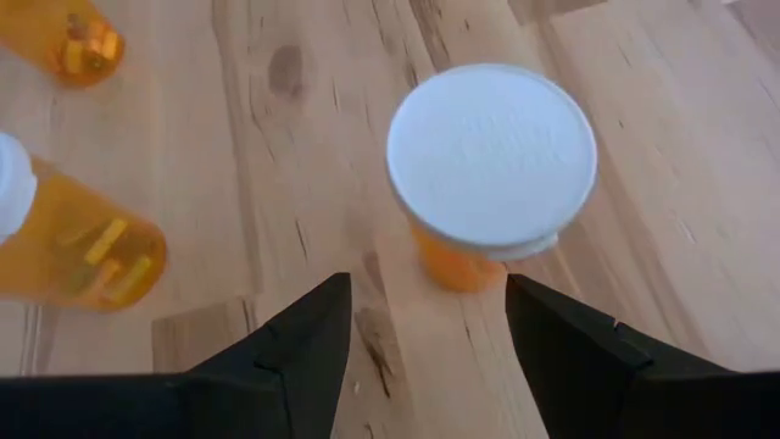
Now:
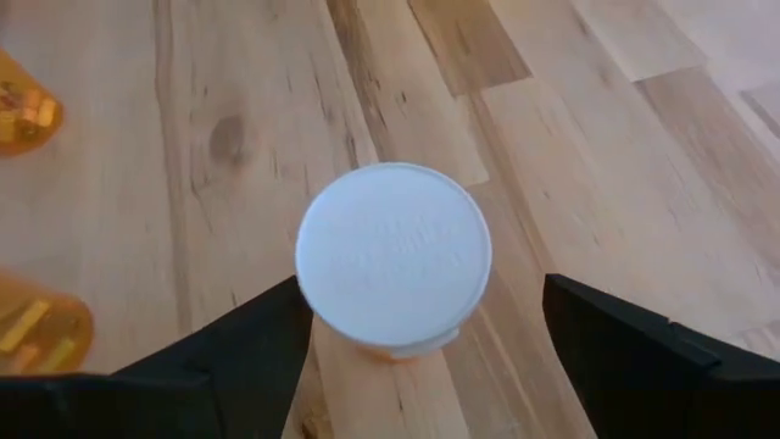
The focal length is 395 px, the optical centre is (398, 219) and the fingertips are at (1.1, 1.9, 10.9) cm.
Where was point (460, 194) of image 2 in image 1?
[557, 94]
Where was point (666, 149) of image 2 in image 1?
[761, 75]
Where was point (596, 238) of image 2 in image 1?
[675, 168]
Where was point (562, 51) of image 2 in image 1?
out of view
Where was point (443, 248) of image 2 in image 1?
[542, 148]
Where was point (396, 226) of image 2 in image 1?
[490, 125]
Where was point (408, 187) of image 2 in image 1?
[504, 84]
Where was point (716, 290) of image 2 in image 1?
out of view
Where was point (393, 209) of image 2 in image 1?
[486, 107]
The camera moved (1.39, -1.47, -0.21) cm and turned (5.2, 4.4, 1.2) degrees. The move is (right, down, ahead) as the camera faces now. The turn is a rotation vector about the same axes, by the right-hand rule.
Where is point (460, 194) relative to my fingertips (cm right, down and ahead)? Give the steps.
Match in image 1: (557, 94)
Lens distortion: small
With the camera's turn undone = (557, 94) rotated by (-5.2, -4.4, -1.2) degrees = (517, 132)
Parallax in y = 132 - 194 = -62 px
Pixels from centre = 132 - 219 = -87 px
Depth = (focal length * move down - pixels from centre * move ahead) / parallax = (395 * (-1.47) - (-87) * (-0.21)) / (-62) = (-580.65 - 18.27) / (-62) = -598.92 / (-62) = 9.7 cm
Right of the camera = (x - centre x) * depth / focal length = (460 - 398) * 9.7 / 395 = 1.5 cm
Down from the camera = (y - centre y) * depth / focal length = (194 - 219) * 9.7 / 395 = -0.6 cm
From the fingertips = (right, down, depth) - fingertips = (1.5, -0.6, 9.7) - (1.1, 1.9, 10.9) = (0.4, -2.5, -1.2) cm
Would the fingertips close on that exact spot? no
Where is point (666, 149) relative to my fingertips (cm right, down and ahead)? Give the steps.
Match in image 1: (761, 75)
Lens distortion: small
With the camera's turn undone = (761, 75) rotated by (-5.2, -4.4, -1.2) degrees = (697, 115)
Parallax in y = 115 - 149 = -34 px
Pixels from centre = 115 - 219 = -104 px
Depth = (focal length * move down - pixels from centre * move ahead) / parallax = (395 * (-1.47) - (-104) * (-0.21)) / (-34) = (-580.65 - 21.84) / (-34) = -602.49 / (-34) = 17.7 cm
Right of the camera = (x - centre x) * depth / focal length = (666 - 398) * 17.7 / 395 = 12.0 cm
Down from the camera = (y - centre y) * depth / focal length = (149 - 219) * 17.7 / 395 = -3.1 cm
From the fingertips = (right, down, depth) - fingertips = (12.0, -3.1, 17.7) - (1.1, 1.9, 10.9) = (10.9, -5.0, 6.8) cm
Would the fingertips close on that exact spot? no
